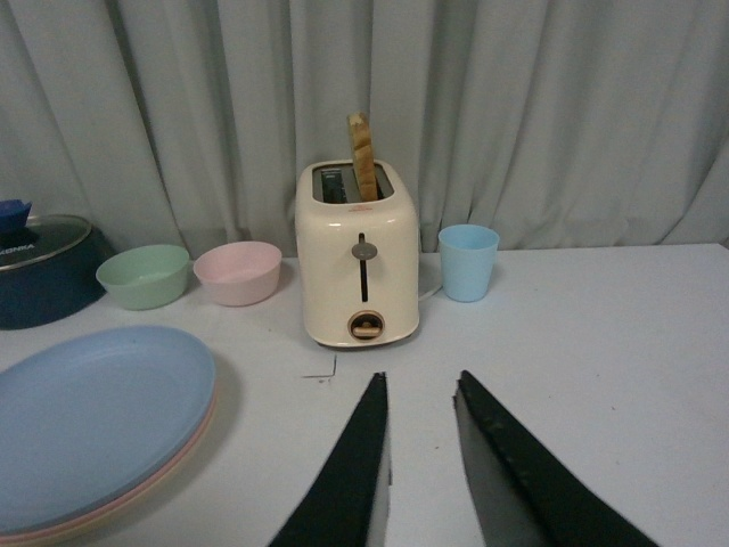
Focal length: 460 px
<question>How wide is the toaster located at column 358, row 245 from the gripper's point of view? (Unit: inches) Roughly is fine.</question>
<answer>Around 5 inches across.</answer>
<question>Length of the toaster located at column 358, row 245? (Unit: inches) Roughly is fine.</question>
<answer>Around 8 inches long.</answer>
